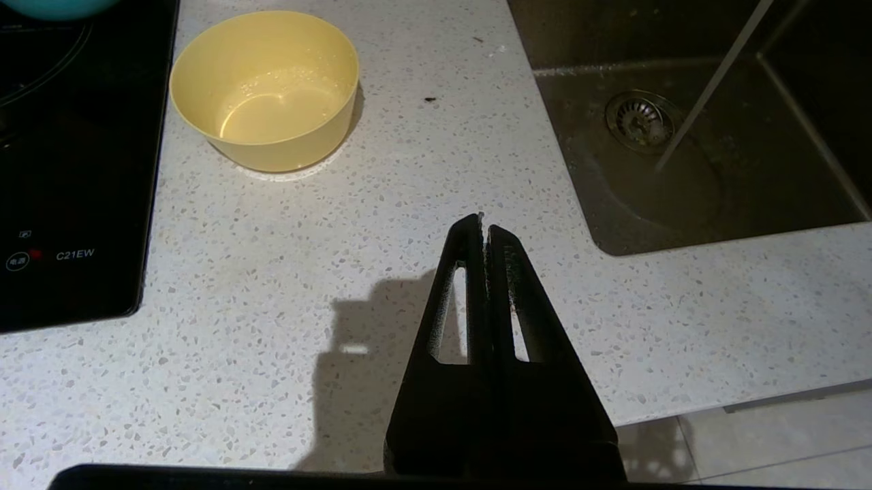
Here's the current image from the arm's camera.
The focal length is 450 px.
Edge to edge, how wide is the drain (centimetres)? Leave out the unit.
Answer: 10.0
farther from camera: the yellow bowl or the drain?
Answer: drain
